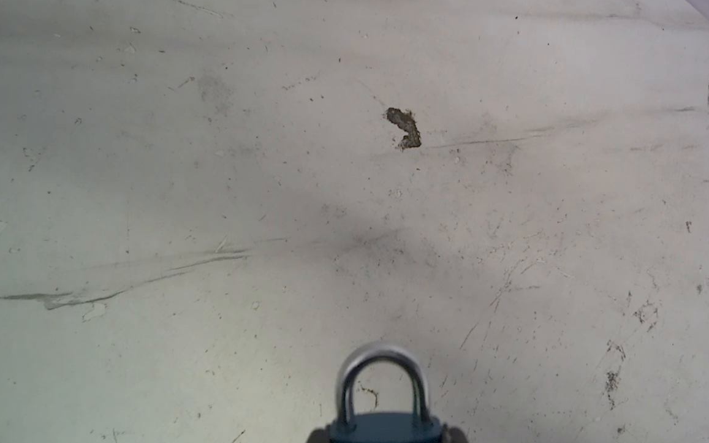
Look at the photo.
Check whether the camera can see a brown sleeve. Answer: No
Measured from the camera, is the surface at (47, 345) farther than the surface at (279, 98)? Answer: No
How far is the surface at (498, 218) from where the picture was taken? A rough figure will do. Answer: Roughly 301 mm
Point to the table, then give the depth in mm. Answer: (192, 177), 240 mm
